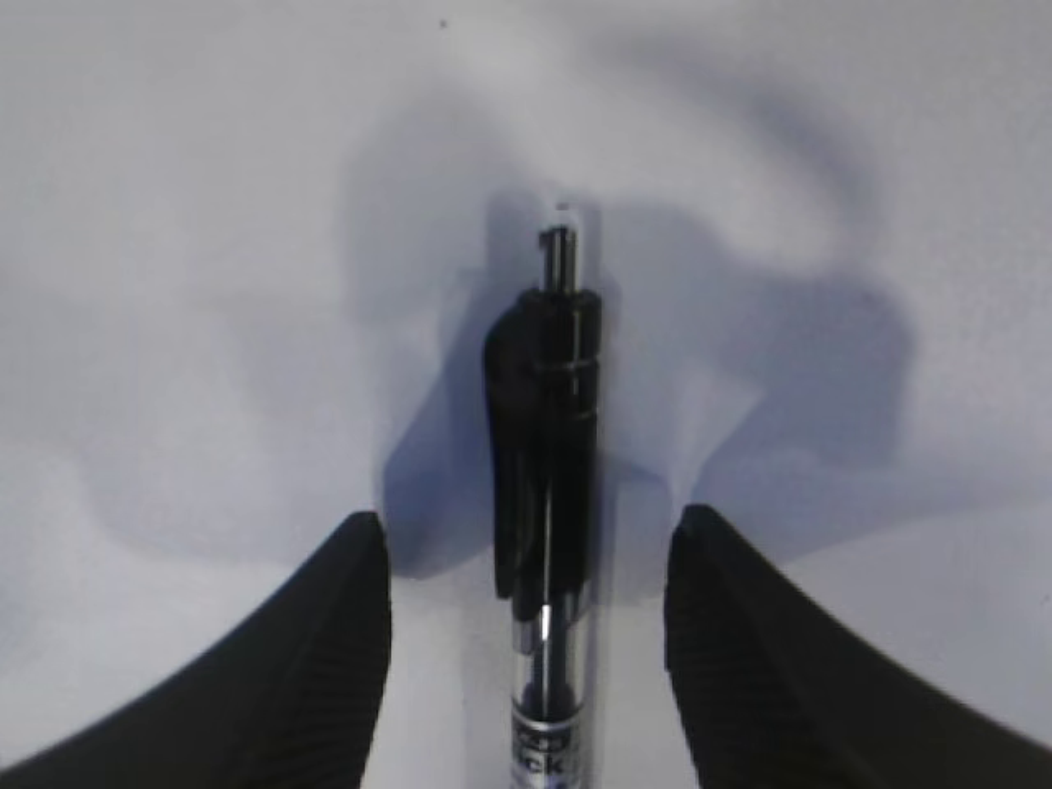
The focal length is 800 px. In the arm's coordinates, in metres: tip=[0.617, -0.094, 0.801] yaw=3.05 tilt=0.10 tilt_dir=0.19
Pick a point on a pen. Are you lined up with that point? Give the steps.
Pen: at (549, 495)
Where the gripper would land: (520, 532)
Gap right in the image ≈ 0.004 m
Gap up in the image ≈ 0.010 m
Image right, in the arm's axes = (cos(yaw), sin(yaw)) = (cos(3.05), sin(3.05)) = (-0.996, 0.091)
Image up, in the arm's axes = (-sin(yaw), cos(yaw)) = (-0.091, -0.996)
Move = gap right * image right + gap up * image up = 0.004 * (-0.996, 0.091) + 0.010 * (-0.091, -0.996) = (-0.005, -0.010) m
New position = tip + move = (0.617, -0.094) + (-0.005, -0.010) = (0.612, -0.104) m
Length of the move = sqrt((-0.005)^2 + (-0.010)^2) = 0.011 m
Lined up (within 0.02 m)? 0.011 < 0.02, so yes
